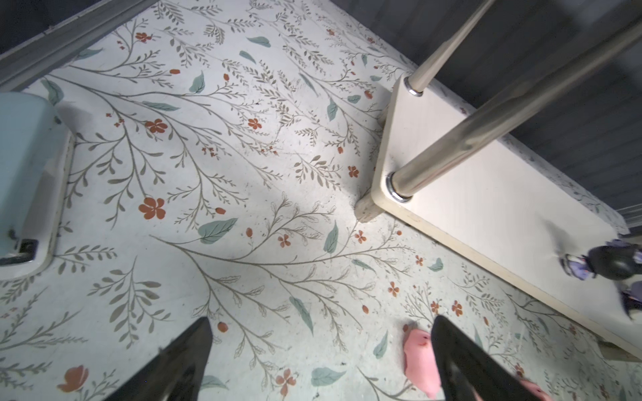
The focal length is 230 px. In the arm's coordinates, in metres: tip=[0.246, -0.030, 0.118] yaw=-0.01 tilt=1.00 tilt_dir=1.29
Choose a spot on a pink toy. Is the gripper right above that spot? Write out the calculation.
Pink toy: pixel (422, 373)
Going straight down, the gripper lands at: (268, 330)
Error right in the image ≈ 0.133 m
Error up in the image ≈ -0.034 m
Image right, in the arm's axes = (cos(yaw), sin(yaw)) = (cos(-0.01), sin(-0.01)) = (1.000, -0.010)
Image up, in the arm's axes = (-sin(yaw), cos(yaw)) = (0.010, 1.000)
Move = error right · image right + error up · image up = 0.133 · (1.000, -0.010) + (-0.034) · (0.010, 1.000) = (0.133, -0.035) m
New position = tip + move = (0.246, -0.030) + (0.133, -0.035) = (0.379, -0.065) m
Length of the move = √(0.133² + (-0.035)²) = 0.138 m
Lined up (within 0.02 m)? 0.138 ≥ 0.02, so no
